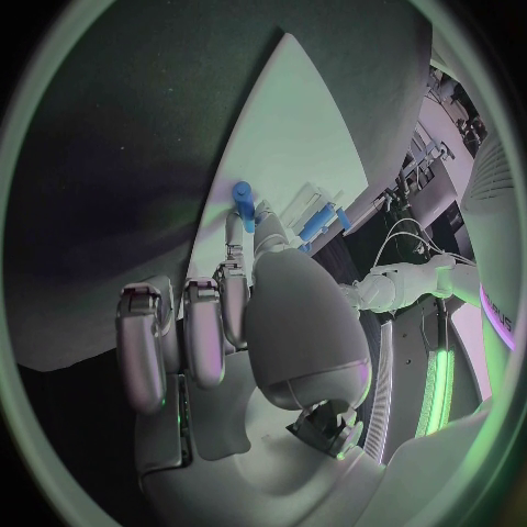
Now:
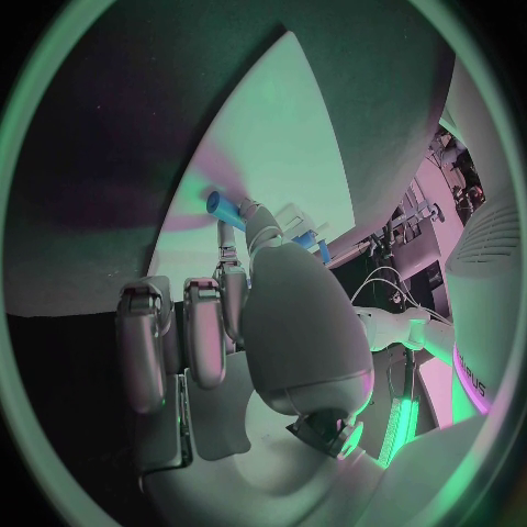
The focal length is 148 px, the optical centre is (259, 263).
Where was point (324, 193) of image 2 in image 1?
[336, 164]
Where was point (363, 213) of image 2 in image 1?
[375, 171]
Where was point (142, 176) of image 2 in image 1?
[174, 198]
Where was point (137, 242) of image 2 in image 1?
[174, 259]
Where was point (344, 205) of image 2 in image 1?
[355, 169]
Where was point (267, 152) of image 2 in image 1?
[282, 144]
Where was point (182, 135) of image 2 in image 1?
[207, 151]
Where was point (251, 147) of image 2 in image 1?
[269, 144]
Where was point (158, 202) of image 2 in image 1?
[191, 217]
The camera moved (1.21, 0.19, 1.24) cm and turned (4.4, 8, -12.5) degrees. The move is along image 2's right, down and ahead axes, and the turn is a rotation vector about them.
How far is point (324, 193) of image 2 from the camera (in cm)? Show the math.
In image 1: (336, 164)
Lens distortion: too large to triangulate
Estimated depth ≈ 16.1 cm
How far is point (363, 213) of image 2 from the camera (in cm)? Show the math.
In image 1: (375, 171)
Lens distortion: too large to triangulate
Estimated depth ≈ 28.9 cm
